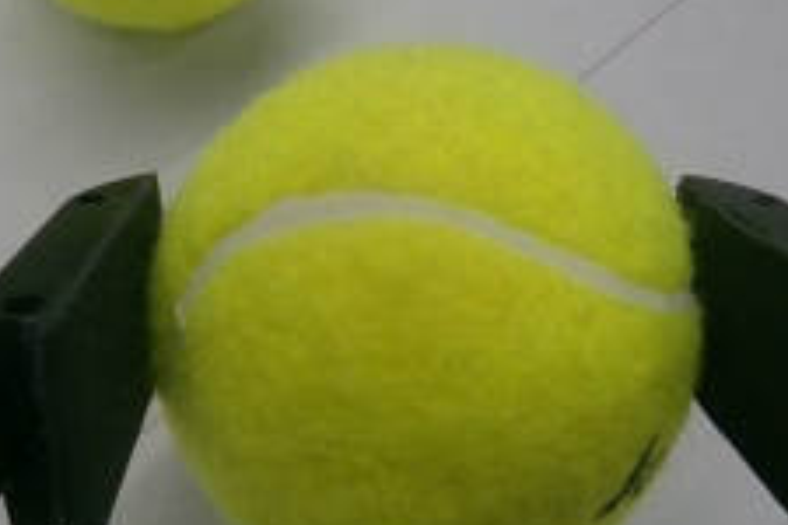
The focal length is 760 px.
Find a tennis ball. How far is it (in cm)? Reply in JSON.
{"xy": [425, 309], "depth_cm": 7.8}
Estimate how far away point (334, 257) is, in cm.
7.9
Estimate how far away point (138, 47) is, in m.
0.17
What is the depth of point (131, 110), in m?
0.16
